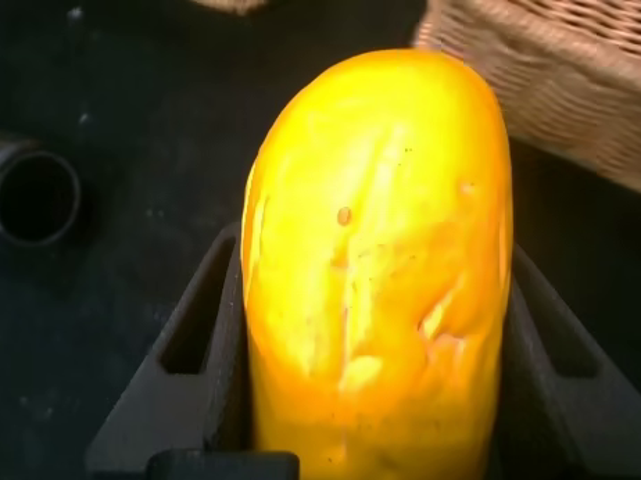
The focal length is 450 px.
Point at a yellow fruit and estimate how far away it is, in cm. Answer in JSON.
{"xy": [378, 243], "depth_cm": 8.4}
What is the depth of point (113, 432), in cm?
7.3
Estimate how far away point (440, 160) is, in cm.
8.7
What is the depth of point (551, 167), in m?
0.20
